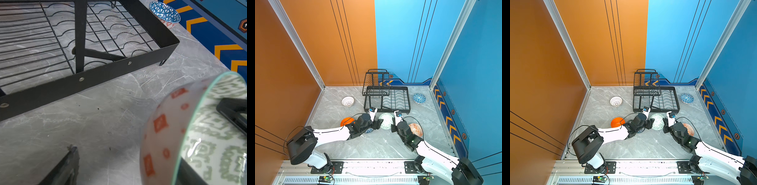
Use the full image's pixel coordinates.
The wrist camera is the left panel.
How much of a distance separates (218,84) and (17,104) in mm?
223

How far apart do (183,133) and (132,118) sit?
19.0 centimetres

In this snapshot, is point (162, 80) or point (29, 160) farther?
point (162, 80)

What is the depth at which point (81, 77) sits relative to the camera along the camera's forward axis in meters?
0.184

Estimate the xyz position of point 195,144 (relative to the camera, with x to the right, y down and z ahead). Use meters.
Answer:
(0.079, 0.053, 0.136)

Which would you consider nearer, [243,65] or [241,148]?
[241,148]

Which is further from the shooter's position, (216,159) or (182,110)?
(216,159)

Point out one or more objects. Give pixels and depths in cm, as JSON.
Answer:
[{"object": "dish rack", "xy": [83, 83], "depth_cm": 20.2}]

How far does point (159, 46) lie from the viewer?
34.3cm

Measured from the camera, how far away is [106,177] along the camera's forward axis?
18.9cm

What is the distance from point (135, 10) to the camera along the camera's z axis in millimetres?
370

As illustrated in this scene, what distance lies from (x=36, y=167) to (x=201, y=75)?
44.1 cm

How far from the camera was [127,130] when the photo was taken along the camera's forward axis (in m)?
0.231

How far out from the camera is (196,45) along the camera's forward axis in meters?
0.454

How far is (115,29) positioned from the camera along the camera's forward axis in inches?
13.36

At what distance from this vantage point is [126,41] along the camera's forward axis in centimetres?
32.8

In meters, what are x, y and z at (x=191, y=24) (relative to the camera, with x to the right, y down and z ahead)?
(0.313, -0.296, 0.540)

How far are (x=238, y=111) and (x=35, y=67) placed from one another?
1.018 ft
